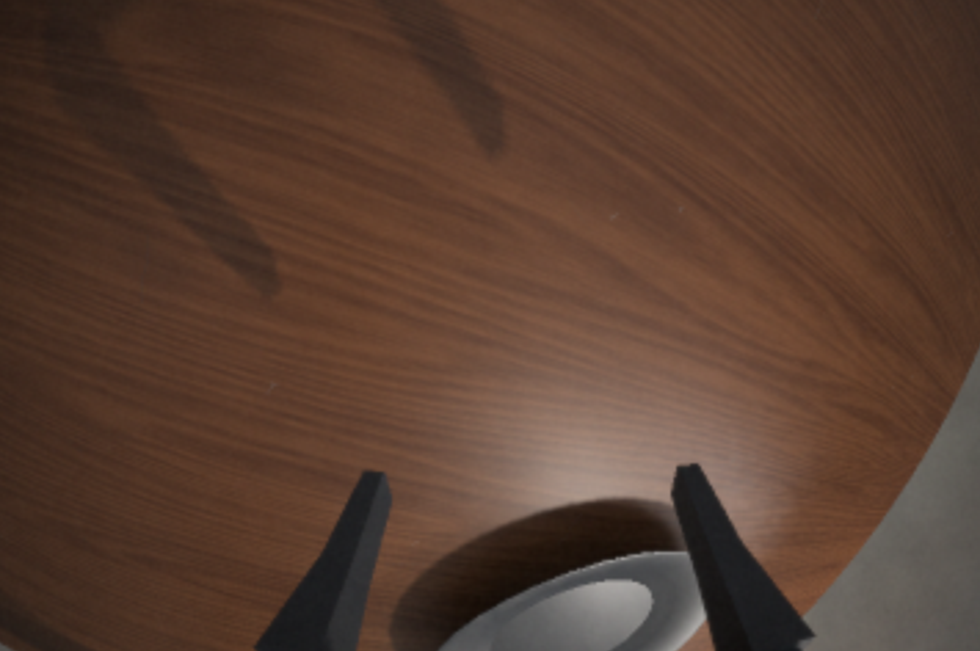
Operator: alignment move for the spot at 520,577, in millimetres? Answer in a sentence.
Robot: The end effector points straight at the spot at 520,577 after shifting 4 mm left and 120 mm down.
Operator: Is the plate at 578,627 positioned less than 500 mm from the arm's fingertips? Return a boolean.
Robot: True
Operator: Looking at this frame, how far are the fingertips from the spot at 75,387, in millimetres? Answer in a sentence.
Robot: The gap between the jaw tips and the spot at 75,387 is about 184 mm.
